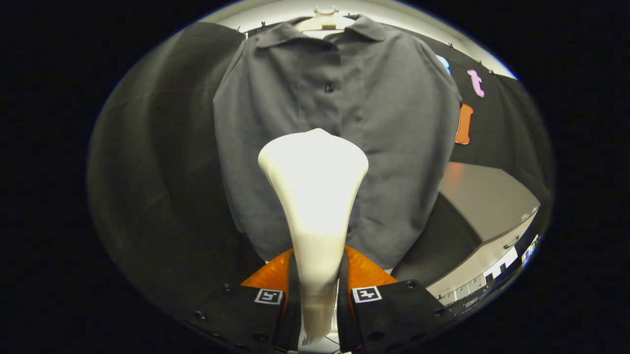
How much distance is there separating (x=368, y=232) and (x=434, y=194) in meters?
0.170

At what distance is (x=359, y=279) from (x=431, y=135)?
11.98 inches

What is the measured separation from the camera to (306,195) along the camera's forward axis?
121 millimetres

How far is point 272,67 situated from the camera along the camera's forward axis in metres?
0.222

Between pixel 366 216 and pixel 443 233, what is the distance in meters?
0.172

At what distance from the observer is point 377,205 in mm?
303

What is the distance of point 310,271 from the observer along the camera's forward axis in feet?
0.341

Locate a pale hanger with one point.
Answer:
(325, 21)

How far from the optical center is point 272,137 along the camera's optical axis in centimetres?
27.4

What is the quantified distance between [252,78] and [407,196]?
0.421 m

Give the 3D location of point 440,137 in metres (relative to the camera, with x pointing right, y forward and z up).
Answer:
(0.238, 0.233, 0.095)

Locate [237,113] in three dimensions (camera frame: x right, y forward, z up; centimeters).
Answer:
(-17.3, 27.3, 16.0)

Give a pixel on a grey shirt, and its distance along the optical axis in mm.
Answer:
(394, 127), 254 mm

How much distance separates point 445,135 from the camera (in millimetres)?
224

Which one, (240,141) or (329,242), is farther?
(240,141)

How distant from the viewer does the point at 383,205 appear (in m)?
0.300

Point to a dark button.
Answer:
(329, 87)

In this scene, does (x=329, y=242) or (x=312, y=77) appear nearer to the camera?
(x=329, y=242)

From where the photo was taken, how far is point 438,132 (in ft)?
0.764

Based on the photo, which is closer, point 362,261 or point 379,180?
point 362,261

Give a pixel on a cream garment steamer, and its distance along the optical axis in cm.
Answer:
(313, 196), 12.1 cm
